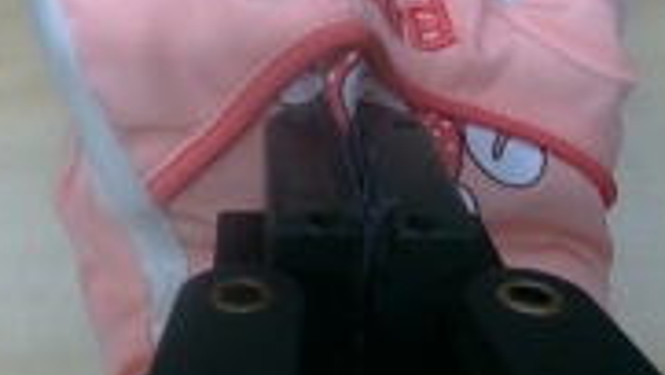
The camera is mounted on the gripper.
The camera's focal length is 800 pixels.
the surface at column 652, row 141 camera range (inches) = 8.2
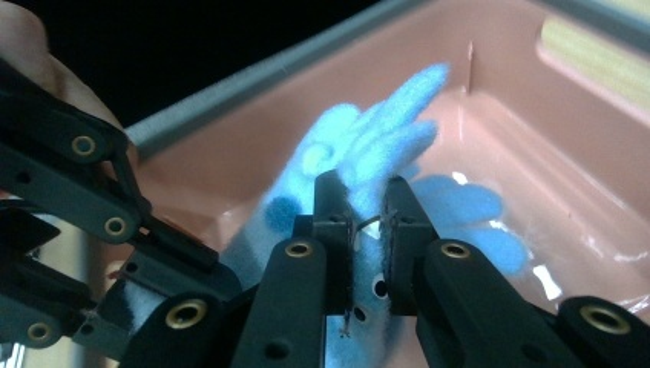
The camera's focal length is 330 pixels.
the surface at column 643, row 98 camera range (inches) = 6.0
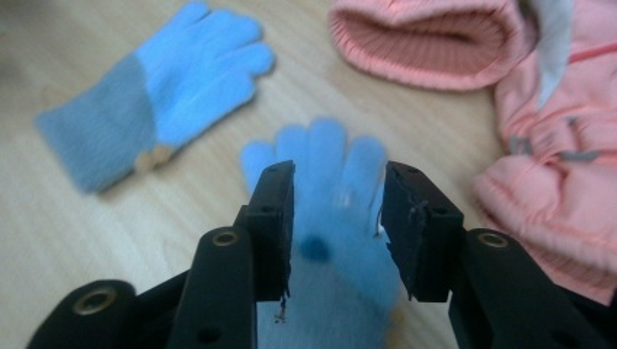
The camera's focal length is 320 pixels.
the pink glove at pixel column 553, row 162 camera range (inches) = 5.2
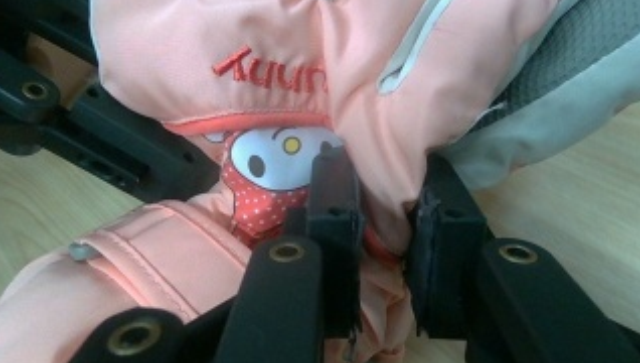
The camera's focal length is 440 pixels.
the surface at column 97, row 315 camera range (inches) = 3.1
